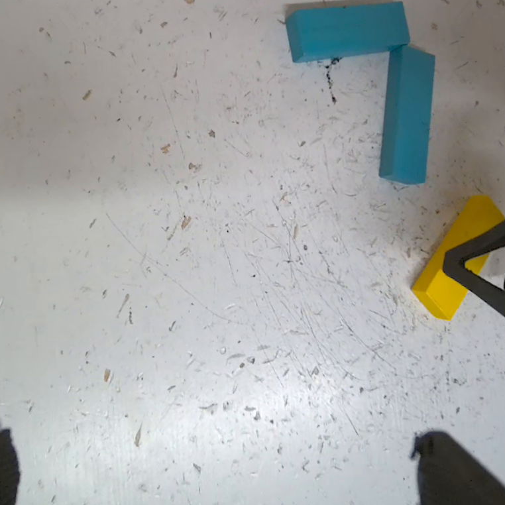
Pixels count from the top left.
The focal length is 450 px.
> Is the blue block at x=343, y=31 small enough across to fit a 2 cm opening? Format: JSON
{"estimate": false}
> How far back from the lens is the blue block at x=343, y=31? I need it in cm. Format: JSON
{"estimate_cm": 30.4}
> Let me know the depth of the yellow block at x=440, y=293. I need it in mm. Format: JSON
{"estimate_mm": 319}
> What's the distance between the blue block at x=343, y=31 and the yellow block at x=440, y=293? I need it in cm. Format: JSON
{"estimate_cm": 18.7}
